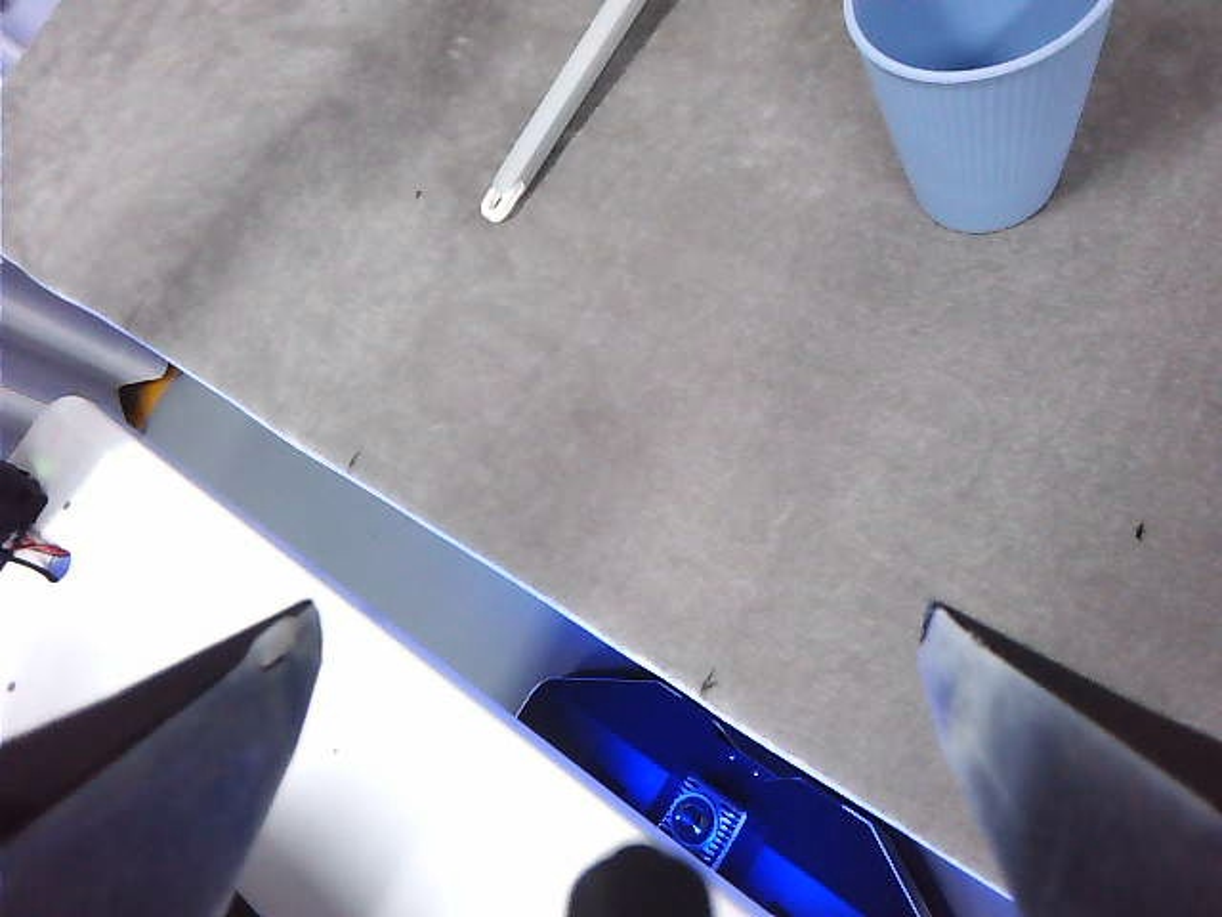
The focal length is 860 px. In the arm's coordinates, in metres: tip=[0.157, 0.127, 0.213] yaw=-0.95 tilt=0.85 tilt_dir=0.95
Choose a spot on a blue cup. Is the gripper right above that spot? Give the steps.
Blue cup: pixel (982, 81)
Spot straight below the gripper: (817, 747)
Gap right in the image ≈ 0.079 m
Gap up in the image ≈ 0.174 m
Image right, in the arm's axes = (cos(yaw), sin(yaw)) = (cos(-0.95), sin(-0.95)) = (0.582, -0.813)
Image up, in the arm's axes = (-sin(yaw), cos(yaw)) = (0.813, 0.582)
Move = gap right · image right + gap up · image up = 0.079 · (0.582, -0.813) + 0.174 · (0.813, 0.582) = (0.187, 0.037) m
Goal = tip + move = (0.157, 0.127) + (0.187, 0.037) = (0.344, 0.164) m
Distance to move = √(0.187² + 0.037²) = 0.191 m
Lined up (within 0.02 m)? 0.191 ≥ 0.02, so no
